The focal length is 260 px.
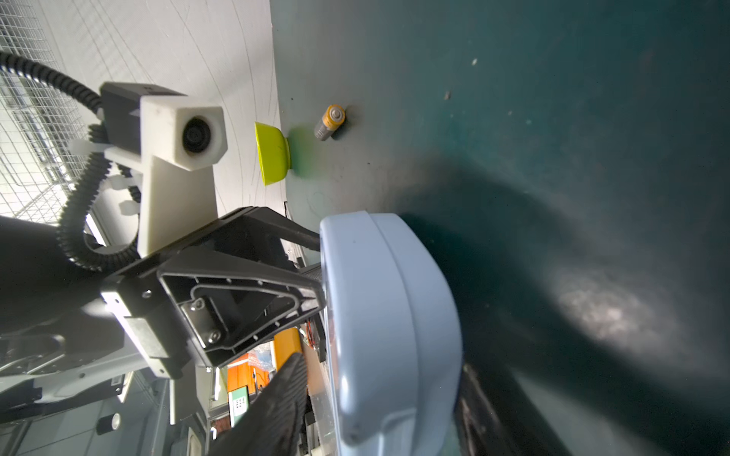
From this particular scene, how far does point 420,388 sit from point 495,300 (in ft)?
0.126

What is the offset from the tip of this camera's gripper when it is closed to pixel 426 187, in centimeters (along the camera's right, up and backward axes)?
(2.4, 6.6, -2.0)

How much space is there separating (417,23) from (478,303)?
10.8cm

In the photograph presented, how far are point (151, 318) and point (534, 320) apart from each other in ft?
0.617

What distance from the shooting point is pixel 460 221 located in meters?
0.099

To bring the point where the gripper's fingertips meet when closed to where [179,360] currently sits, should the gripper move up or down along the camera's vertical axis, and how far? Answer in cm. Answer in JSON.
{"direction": "down", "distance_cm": 3.0}

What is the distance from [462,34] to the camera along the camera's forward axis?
0.087 metres

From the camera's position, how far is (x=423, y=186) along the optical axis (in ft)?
0.381

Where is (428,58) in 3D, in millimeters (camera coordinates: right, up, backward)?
(23, 62, -103)

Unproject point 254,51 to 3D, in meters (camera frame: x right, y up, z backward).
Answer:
(-0.222, 0.307, -0.488)

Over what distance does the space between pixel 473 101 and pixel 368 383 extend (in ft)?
0.288

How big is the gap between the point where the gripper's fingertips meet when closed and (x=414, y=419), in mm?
24

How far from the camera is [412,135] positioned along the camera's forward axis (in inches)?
4.64

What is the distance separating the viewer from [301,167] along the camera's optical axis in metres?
0.380

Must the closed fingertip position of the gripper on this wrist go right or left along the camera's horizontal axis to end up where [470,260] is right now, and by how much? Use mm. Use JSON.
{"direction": "right", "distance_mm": 37}

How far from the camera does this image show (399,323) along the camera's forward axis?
0.073m

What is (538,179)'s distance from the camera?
0.070 m

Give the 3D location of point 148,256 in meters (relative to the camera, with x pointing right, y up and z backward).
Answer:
(-0.136, -0.019, -0.157)

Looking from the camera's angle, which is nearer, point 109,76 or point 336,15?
point 336,15

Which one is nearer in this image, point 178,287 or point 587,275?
point 587,275

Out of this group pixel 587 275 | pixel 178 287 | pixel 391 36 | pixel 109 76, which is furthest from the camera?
pixel 109 76

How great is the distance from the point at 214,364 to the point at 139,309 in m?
0.052

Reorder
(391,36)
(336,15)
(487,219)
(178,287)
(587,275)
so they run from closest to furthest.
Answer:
1. (587,275)
2. (487,219)
3. (391,36)
4. (178,287)
5. (336,15)

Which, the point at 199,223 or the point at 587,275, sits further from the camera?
the point at 199,223

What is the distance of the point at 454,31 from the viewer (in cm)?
9.0

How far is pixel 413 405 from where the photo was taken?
2.90 inches

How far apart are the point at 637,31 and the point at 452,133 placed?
0.052 m
